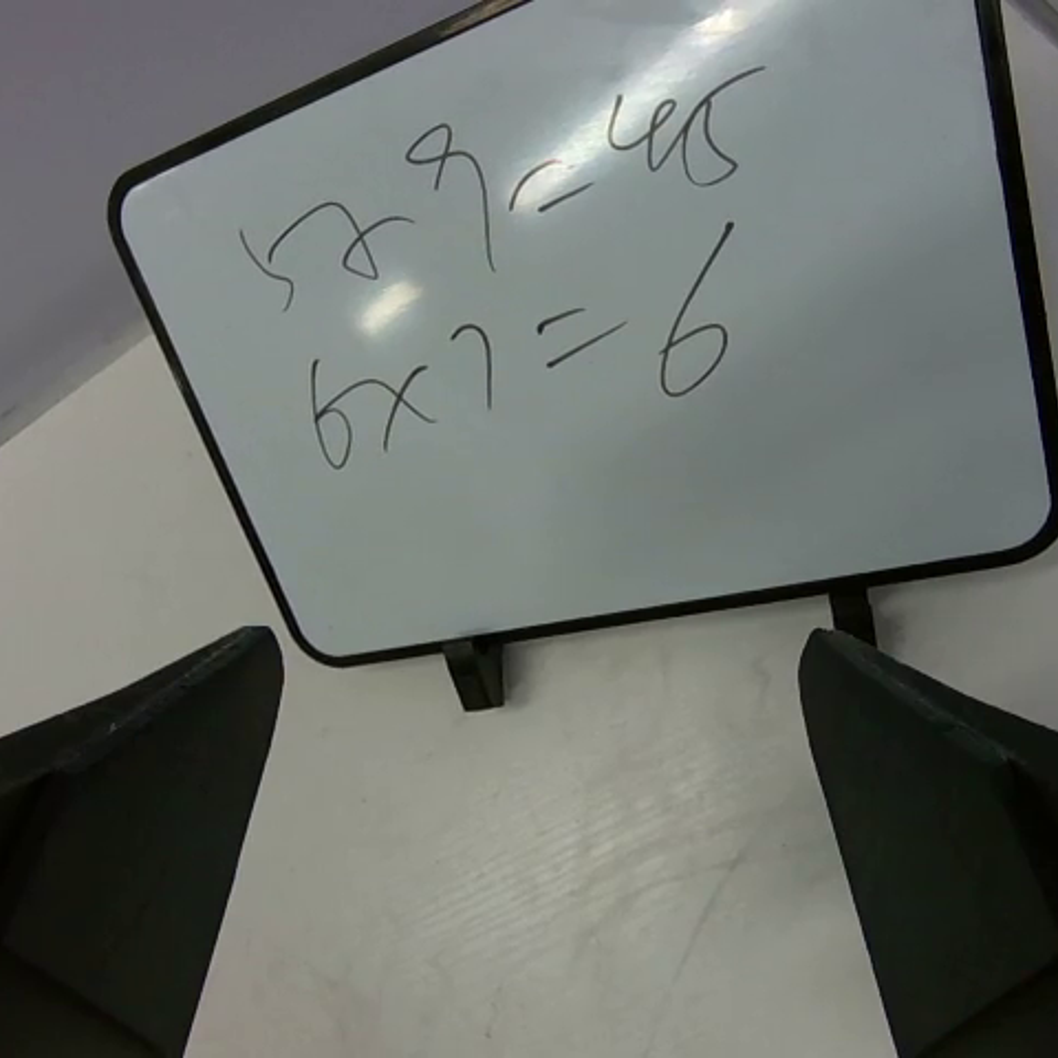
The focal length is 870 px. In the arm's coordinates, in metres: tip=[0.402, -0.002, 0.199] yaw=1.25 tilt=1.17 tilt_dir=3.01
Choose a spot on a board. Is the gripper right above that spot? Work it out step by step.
Board: pixel (585, 314)
Where the gripper would land: (738, 705)
Error right in the picture ≈ -0.025 m
Error up in the picture ≈ 0.118 m
Picture right, in the arm's axes = (cos(yaw), sin(yaw)) = (cos(1.25), sin(1.25)) = (0.315, 0.949)
Picture up, in the arm's axes = (-sin(yaw), cos(yaw)) = (-0.949, 0.315)
Move = error right × picture right + error up × picture up = -0.025 × (0.315, 0.949) + 0.118 × (-0.949, 0.315) = (-0.120, 0.013) m
Target = tip + move = (0.402, -0.002) + (-0.120, 0.013) = (0.282, 0.011) m
Length of the move = √((-0.120)² + 0.013²) = 0.121 m
Lined up (within 0.02 m)? 0.121 ≥ 0.02, so no
